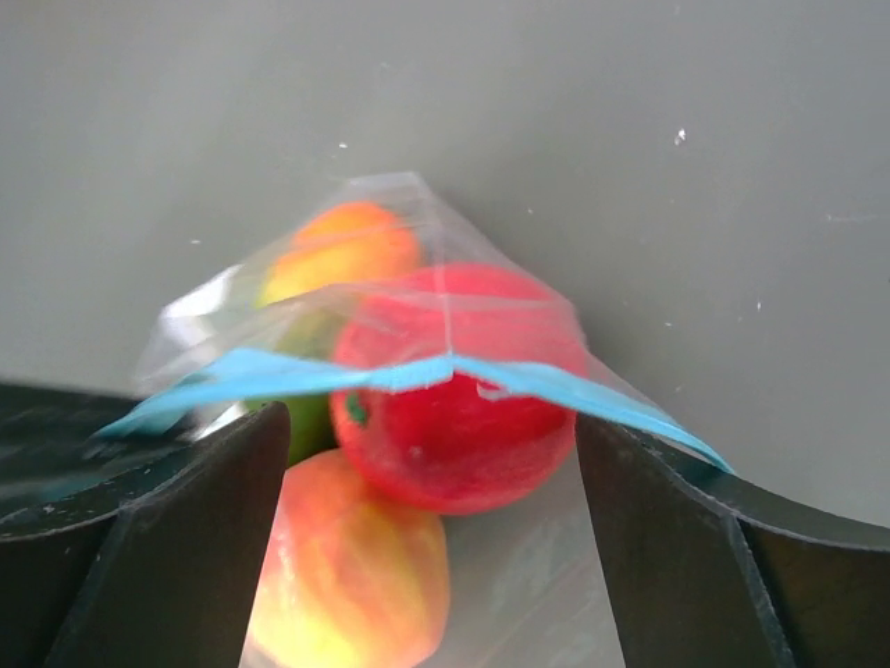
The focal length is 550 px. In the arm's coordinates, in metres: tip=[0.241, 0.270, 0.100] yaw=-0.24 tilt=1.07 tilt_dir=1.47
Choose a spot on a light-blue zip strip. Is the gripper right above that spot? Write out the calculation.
Light-blue zip strip: pixel (242, 375)
Spot straight below the gripper: (431, 412)
Offset right in the image: about -0.019 m
Offset up in the image: about 0.003 m
Image right, in the arm's axes = (cos(yaw), sin(yaw)) = (cos(-0.24), sin(-0.24)) = (0.971, -0.238)
Image up, in the arm's axes = (-sin(yaw), cos(yaw)) = (0.238, 0.971)
Move = offset right * image right + offset up * image up = -0.019 * (0.971, -0.238) + 0.003 * (0.238, 0.971) = (-0.018, 0.007) m
Target = tip + move = (0.241, 0.270) + (-0.018, 0.007) = (0.223, 0.277) m
Length of the move = sqrt((-0.018)^2 + 0.007^2) = 0.019 m
Lined up (within 0.02 m)? 0.019 < 0.02, so yes
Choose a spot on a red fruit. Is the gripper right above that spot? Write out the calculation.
Red fruit: pixel (452, 448)
Spot straight below the gripper: (431, 412)
Offset right in the image: about 0.006 m
Offset up in the image: about -0.010 m
Image right, in the arm's axes = (cos(yaw), sin(yaw)) = (cos(-0.24), sin(-0.24)) = (0.971, -0.238)
Image up, in the arm's axes = (-sin(yaw), cos(yaw)) = (0.238, 0.971)
Move = offset right * image right + offset up * image up = 0.006 * (0.971, -0.238) + (-0.010) * (0.238, 0.971) = (0.003, -0.011) m
Target = tip + move = (0.241, 0.270) + (0.003, -0.011) = (0.244, 0.259) m
Length of the move = sqrt(0.003^2 + (-0.011)^2) = 0.011 m
Lined up (within 0.02 m)? 0.011 < 0.02, so yes
